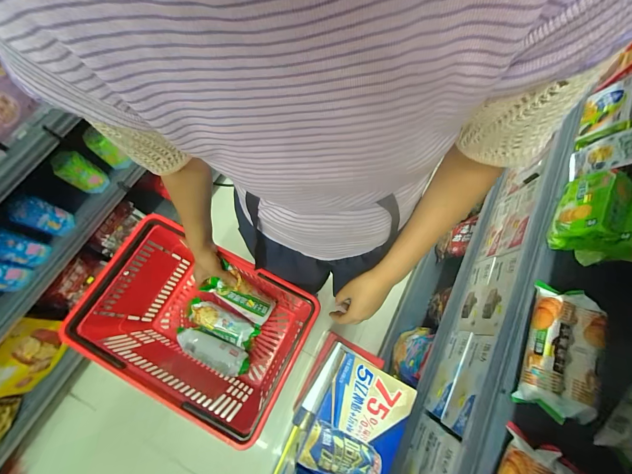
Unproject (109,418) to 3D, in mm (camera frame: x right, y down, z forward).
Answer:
(-872, 764, 1156)

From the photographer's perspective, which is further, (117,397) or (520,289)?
(117,397)

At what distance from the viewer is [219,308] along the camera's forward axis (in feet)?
2.48

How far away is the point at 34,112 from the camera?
63.6cm

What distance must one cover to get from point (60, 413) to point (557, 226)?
5.626 feet

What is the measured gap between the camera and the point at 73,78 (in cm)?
18.4

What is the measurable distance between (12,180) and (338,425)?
959 millimetres

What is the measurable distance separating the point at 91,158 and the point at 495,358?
1.22 m

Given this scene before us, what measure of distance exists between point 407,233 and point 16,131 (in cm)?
86.9

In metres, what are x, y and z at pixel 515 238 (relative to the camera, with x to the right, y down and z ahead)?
(0.522, 0.003, 0.718)

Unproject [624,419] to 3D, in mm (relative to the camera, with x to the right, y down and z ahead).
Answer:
(533, 315, 474)

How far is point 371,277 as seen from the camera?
437 millimetres

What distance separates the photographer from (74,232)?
86.2 cm

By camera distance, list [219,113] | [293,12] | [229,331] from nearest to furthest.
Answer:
1. [293,12]
2. [219,113]
3. [229,331]

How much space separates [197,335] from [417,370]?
65.9 centimetres

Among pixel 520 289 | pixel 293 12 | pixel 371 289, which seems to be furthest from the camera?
pixel 520 289

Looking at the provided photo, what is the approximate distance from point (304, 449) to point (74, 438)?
3.424ft

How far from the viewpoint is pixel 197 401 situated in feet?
1.84

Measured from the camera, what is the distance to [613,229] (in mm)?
531

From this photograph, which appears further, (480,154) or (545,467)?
(545,467)

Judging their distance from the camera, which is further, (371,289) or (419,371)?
(419,371)

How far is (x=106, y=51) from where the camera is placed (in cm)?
16.5

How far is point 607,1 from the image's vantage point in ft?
0.41
